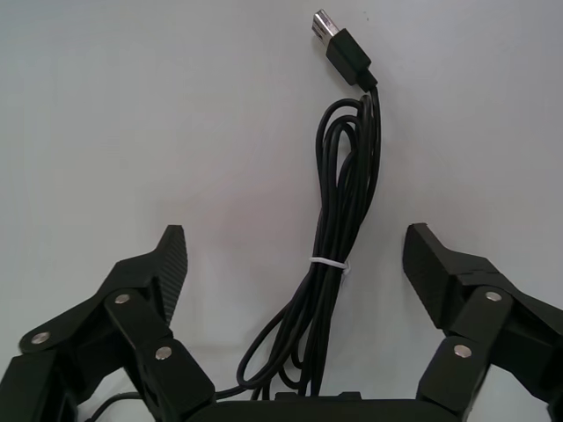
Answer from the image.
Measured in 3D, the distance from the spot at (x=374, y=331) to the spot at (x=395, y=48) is 12.5 cm.
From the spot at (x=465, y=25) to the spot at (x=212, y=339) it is 17.9 cm.
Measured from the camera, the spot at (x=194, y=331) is 18.3 cm away.
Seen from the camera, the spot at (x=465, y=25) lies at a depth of 16.4 cm.
